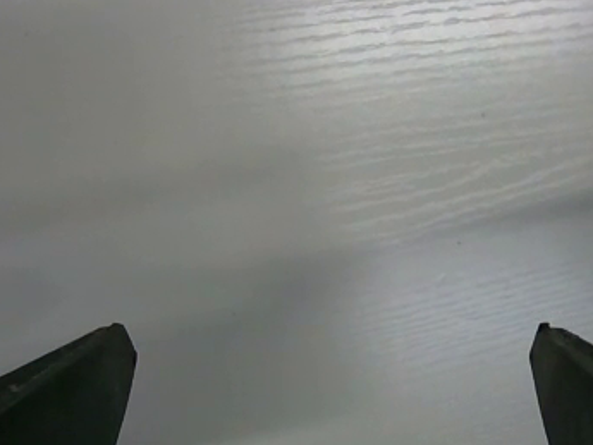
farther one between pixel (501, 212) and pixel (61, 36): pixel (501, 212)
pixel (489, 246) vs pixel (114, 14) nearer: pixel (114, 14)
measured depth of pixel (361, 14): 20.8 cm
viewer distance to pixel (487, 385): 24.5 cm
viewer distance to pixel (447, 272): 23.2 cm
